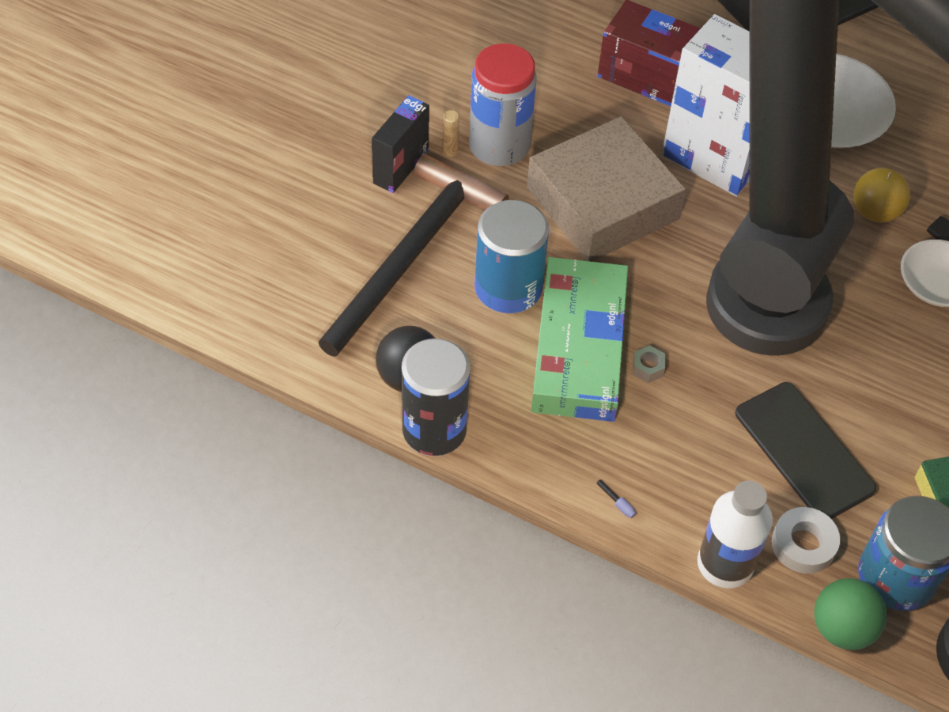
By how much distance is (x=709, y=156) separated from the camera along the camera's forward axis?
1.799m

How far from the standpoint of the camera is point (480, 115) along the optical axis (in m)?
1.771

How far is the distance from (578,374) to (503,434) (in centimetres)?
9.9

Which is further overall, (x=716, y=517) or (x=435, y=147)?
(x=435, y=147)

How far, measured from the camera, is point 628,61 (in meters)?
1.872

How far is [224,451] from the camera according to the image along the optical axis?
2.339 metres

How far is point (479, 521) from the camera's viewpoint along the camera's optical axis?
7.506 ft

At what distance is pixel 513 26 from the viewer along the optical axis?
196.2cm

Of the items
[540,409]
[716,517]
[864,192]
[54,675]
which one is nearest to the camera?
[716,517]

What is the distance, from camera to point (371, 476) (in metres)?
2.323

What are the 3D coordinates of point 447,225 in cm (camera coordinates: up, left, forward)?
(14.6, 3.1, 178.2)

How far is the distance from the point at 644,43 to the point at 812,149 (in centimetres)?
41.3

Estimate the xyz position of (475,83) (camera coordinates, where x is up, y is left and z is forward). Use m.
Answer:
(0.300, -0.001, 1.747)

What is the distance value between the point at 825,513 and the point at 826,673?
2.190ft

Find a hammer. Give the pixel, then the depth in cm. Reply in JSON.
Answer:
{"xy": [410, 245], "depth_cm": 173.2}

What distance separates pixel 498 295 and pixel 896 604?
512 millimetres

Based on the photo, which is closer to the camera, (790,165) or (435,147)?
(790,165)

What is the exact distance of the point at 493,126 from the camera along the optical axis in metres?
1.773

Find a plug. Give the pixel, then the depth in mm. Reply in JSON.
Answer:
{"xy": [618, 501], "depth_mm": 1579}
